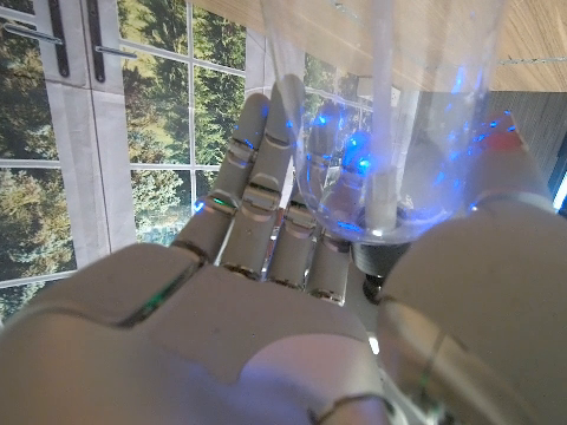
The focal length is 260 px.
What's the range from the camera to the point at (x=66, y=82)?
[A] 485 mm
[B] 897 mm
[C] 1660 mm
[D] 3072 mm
A
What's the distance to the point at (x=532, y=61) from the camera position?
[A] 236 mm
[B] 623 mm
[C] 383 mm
C
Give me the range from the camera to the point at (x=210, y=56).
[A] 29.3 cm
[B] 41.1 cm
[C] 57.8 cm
C
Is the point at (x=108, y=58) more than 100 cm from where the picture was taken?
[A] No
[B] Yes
A
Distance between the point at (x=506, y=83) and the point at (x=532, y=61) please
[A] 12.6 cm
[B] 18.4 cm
A
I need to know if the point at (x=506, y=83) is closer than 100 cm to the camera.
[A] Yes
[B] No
A
